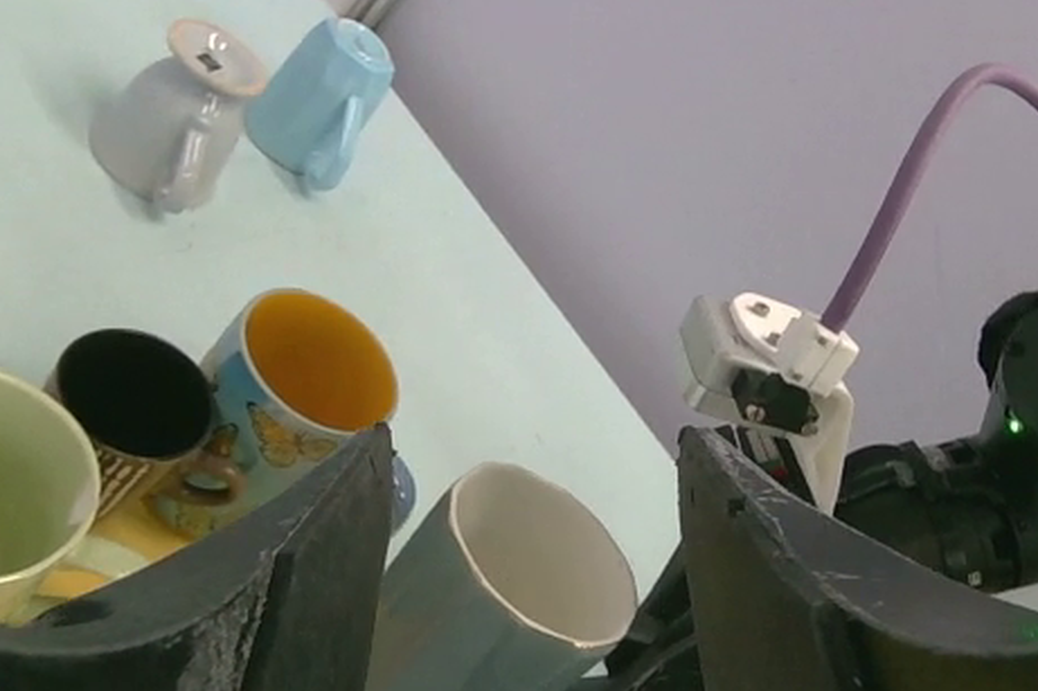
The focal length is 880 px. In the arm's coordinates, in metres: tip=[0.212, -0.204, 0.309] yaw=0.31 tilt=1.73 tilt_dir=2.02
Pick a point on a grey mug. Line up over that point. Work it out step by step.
Grey mug: at (494, 626)
Going straight down, the gripper lands: below the picture
Gap right in the picture ≈ 0.083 m
Gap up in the picture ≈ 0.060 m
Picture right, in the arm's axes = (cos(yaw), sin(yaw)) = (cos(0.31), sin(0.31)) = (0.952, 0.305)
Picture up, in the arm's axes = (-sin(yaw), cos(yaw)) = (-0.305, 0.952)
Move = gap right · picture right + gap up · picture up = 0.083 · (0.952, 0.305) + 0.060 · (-0.305, 0.952) = (0.061, 0.082) m
Goal = tip + move = (0.212, -0.204) + (0.061, 0.082) = (0.273, -0.122) m
Distance to move = √(0.061² + 0.082²) = 0.102 m
Already lined up (within 0.02 m)? 0.102 ≥ 0.02, so no
